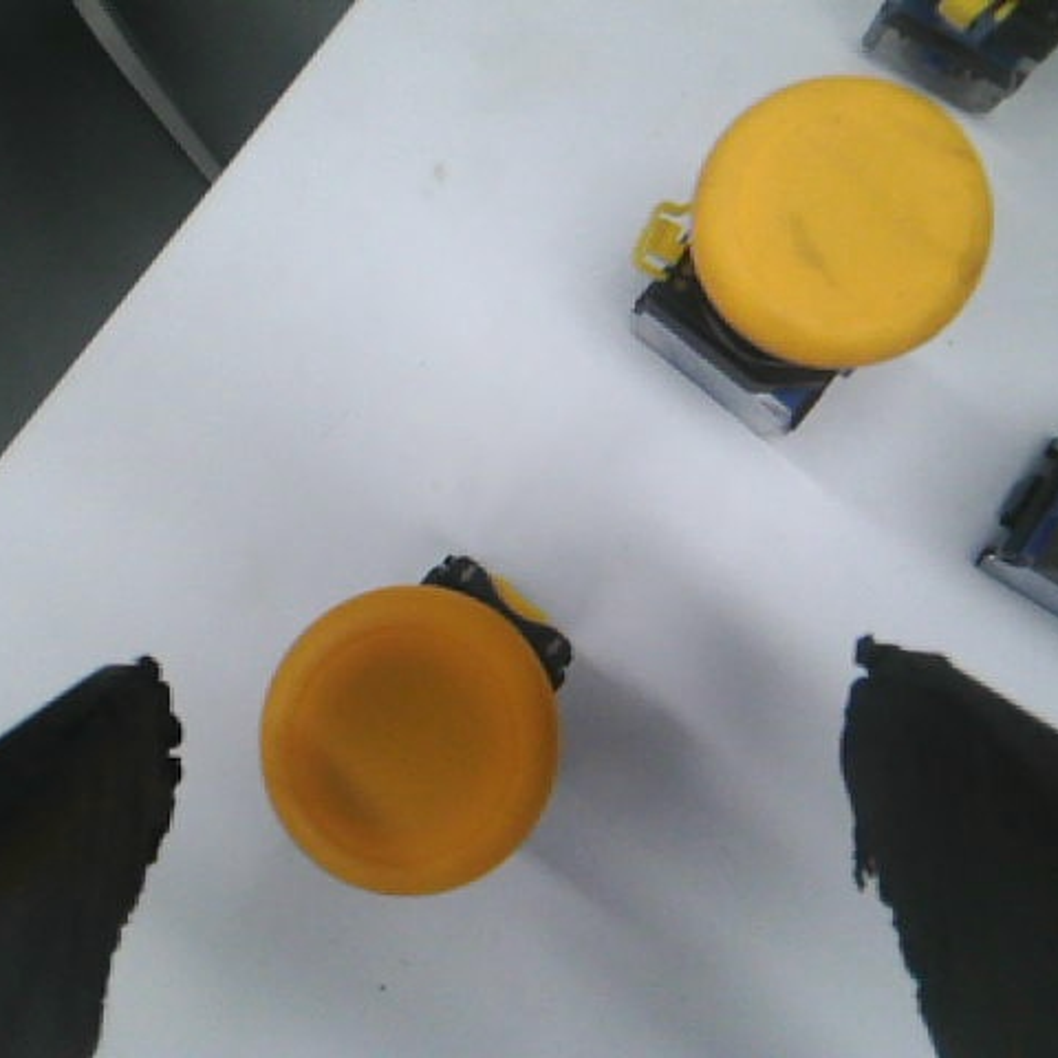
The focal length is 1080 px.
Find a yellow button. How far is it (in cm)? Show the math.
Position in the image: (411, 739)
Opposite edges: (302, 633), (535, 825)
Apparent size = √((535 − 302)² + (825 − 633)²) = 302 px
Actual size ≈ 3.8 cm
Distance from the camera = focal length × actual size / apparent size = 1080 × 3.8 / 302 = 13.6 cm
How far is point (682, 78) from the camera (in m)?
0.217
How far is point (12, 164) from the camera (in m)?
1.009
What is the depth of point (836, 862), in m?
0.205
